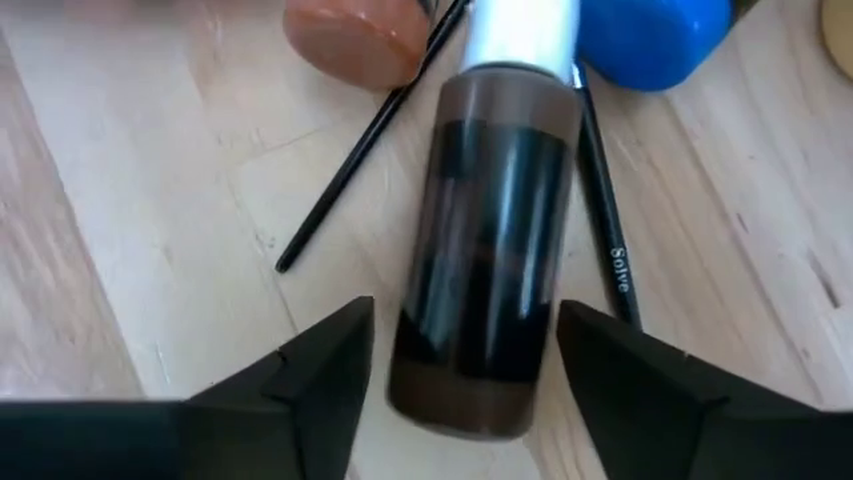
**Question:** distance left right from fingers to the blue bottle seen at (647, 40)? A rough figure will do.
**Answer:** Probably 4cm right.

**Question:** If the gripper moves 2cm in the direction it points, is it still short of the orange-brown bottle seen at (360, 38), or not? (Y/N)
**Answer:** N

**Question:** Along the gripper frame's vertical axis, how far is the orange-brown bottle seen at (360, 38) from where the gripper points? A rough figure will do.
**Answer:** Should be 6cm up.

**Question:** If you want to line up with the orange-brown bottle seen at (360, 38), is it a left or a right move?
**Answer:** Left, as far as I can tell.

**Question:** what in-plane offset gets the end effector aligned with the white cap in the wrist cam view
A rough figure will do.
**Answer:** The move is 1cm right and 6cm up.

**Question:** What's the depth of the blue bottle seen at (647, 40) in this frame? A rough figure will do.
**Answer:** Approximately 10cm.

